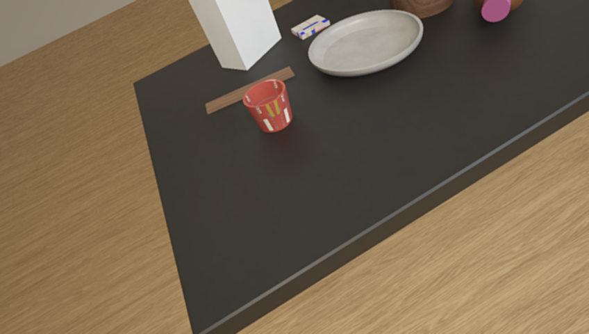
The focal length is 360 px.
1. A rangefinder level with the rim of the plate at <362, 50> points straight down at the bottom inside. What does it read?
1.7 cm
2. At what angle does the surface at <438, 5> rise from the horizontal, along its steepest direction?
83 degrees
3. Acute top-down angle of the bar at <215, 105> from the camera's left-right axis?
17 degrees
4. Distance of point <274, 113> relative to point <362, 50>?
17.9 cm
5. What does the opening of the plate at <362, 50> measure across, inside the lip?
15.1 cm
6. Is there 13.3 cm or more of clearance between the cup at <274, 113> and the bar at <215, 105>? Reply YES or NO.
NO
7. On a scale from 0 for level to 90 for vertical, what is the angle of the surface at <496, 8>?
90 degrees
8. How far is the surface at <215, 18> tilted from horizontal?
90 degrees
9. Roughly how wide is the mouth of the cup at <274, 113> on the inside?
5.0 cm
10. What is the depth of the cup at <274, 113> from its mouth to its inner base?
4.2 cm
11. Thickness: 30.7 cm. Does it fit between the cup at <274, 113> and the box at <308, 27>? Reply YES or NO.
NO
